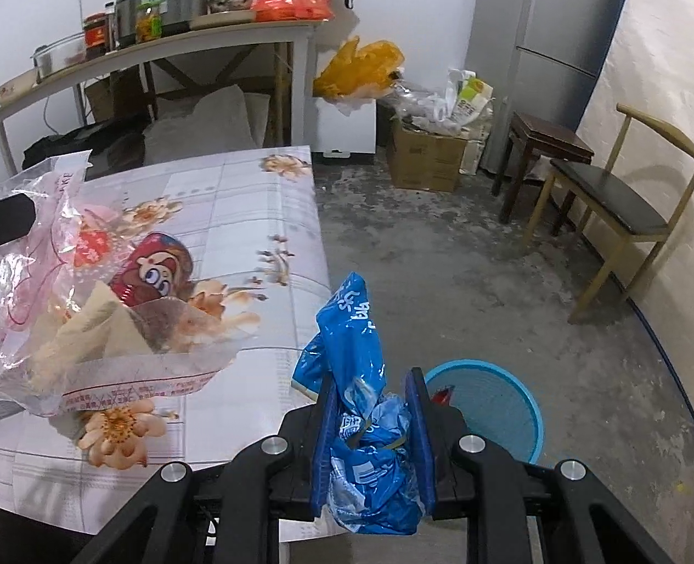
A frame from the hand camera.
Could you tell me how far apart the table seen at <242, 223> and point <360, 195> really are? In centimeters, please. 107.6 cm
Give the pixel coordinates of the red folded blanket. I can't see the red folded blanket here.
